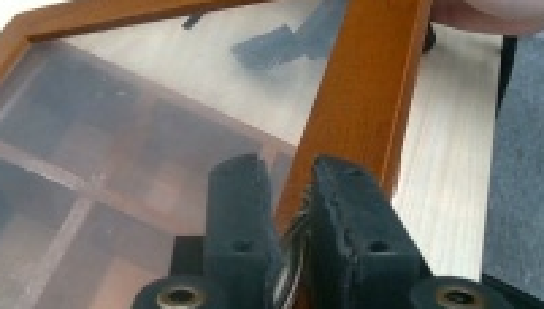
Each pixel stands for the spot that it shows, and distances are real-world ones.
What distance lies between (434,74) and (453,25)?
37 mm

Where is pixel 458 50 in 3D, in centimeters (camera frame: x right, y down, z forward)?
(14.3, -8.0, 46.6)

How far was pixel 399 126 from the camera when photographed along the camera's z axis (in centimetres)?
14.7

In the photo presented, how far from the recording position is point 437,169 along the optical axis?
0.391 meters

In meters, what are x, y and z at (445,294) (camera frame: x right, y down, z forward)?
(0.021, 0.017, 0.074)

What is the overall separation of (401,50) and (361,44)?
0.015 m

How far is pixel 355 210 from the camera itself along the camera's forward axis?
88mm

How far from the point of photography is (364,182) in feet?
0.321

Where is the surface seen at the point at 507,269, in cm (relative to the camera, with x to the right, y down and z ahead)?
(50.4, 24.8, 129.4)

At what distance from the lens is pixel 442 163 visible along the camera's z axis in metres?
0.395

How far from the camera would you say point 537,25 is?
39.3 cm

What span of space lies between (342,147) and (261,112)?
48mm

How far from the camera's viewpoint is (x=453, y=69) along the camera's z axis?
451 millimetres

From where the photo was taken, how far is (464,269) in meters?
0.355

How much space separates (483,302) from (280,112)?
11.9 centimetres

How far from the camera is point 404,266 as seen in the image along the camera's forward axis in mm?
77
